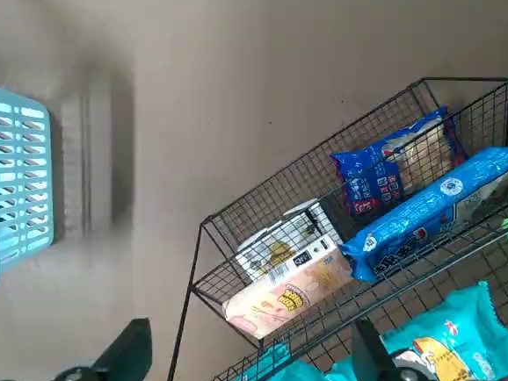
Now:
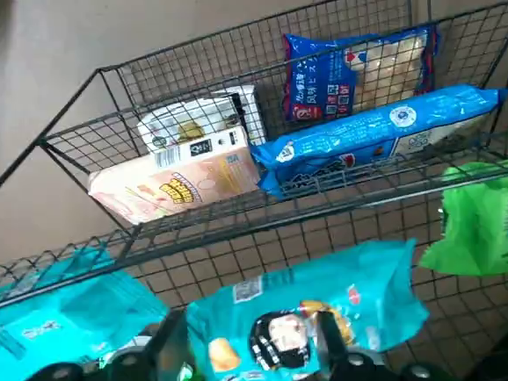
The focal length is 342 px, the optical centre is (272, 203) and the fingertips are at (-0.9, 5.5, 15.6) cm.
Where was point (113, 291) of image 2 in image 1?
[298, 376]
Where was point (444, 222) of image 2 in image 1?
out of view
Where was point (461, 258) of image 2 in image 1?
out of view
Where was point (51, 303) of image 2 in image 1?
out of view
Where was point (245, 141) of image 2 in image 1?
[334, 244]
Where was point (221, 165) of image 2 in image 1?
[320, 268]
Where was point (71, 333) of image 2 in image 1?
out of view
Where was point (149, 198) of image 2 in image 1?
[270, 311]
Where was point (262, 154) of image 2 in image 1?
[350, 250]
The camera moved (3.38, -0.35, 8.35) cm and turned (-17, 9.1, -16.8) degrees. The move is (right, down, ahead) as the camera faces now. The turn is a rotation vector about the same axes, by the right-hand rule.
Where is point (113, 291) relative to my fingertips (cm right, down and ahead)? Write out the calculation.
Same point in image 1: (298, 376)
Lens distortion: small
Without the rotation = (298, 376) rotated by (17, -9.1, 16.8) degrees = (211, 257)
Shift in x = 211 − 113 = 98 px
Pixels from centre = 211 − 272 = -61 px
Depth = (focal length × move right − pixels from centre × move ahead) ÷ shift = (342 × 3.38 − (-61) × 8.35) ÷ 98 = (1155.96 − (-509.35)) ÷ 98 = 1665.31 ÷ 98 = 17.0 cm
Right of the camera ≈ -8.0 cm
Down from the camera ≈ 4.5 cm
From the fingertips = (right, down, depth) − fingertips = (-8.0, 4.5, 17.0) − (-0.9, 5.5, 15.6) = (-7.1, -1.0, 1.4) cm
Between the fingers? no
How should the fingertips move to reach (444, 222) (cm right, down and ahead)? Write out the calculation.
Same point in image 1: out of view, so can't triangulate
Depth by eye ≈ 14.9 cm
Right of the camera = (x − centre x) × depth ÷ focal length = (444 − 272) × 14.9 ÷ 342 = 7.5 cm
Down from the camera = (y − centre y) × depth ÷ focal length = (222 − 203) × 14.9 ÷ 342 = 0.8 cm
From the fingertips = (right, down, depth) − fingertips = (7.5, 0.8, 14.9) − (-0.9, 5.5, 15.6) = (8.4, -4.7, -0.7) cm
Between the fingers? no
